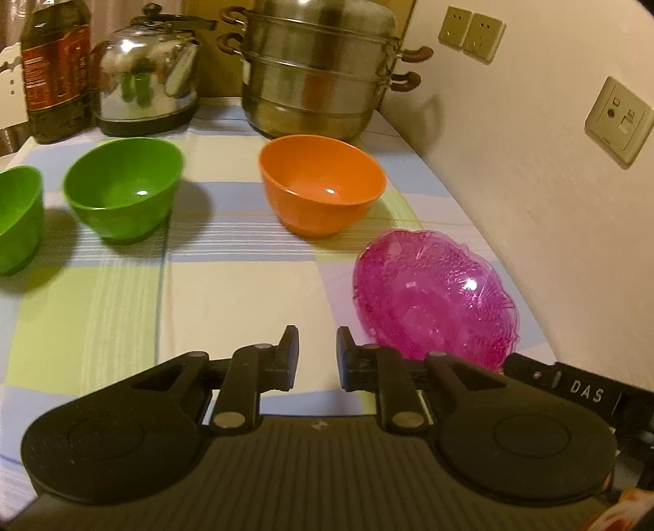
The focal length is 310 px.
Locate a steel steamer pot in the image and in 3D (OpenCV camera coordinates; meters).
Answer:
[319,74], at (0.001, -0.287, 0.414)

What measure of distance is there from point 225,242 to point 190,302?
0.288 ft

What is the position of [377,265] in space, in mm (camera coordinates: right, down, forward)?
(61, 8, 310)

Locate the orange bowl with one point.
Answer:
(323, 184)

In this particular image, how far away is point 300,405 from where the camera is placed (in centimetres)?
23.5

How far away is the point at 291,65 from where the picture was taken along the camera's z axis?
40.7cm

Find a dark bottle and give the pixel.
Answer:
[57,70]

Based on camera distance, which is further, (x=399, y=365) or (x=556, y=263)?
(x=556, y=263)

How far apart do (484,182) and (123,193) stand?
553 millimetres

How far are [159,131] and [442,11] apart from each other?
2.078 ft

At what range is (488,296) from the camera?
310mm

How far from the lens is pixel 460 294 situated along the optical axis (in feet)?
1.076

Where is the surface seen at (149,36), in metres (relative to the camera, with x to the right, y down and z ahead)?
(-0.293, -0.382, 0.359)

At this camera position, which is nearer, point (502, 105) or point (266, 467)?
point (266, 467)

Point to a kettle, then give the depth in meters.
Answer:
[147, 78], 0.396 meters

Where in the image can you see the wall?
(531, 172)

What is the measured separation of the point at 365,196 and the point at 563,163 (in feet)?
0.947

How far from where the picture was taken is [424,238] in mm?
340

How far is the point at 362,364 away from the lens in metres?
0.100

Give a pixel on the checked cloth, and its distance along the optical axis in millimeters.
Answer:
(229, 286), 300 millimeters

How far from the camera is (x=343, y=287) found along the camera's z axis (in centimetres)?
33.0

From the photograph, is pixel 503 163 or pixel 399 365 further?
pixel 503 163

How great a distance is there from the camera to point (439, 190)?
524mm
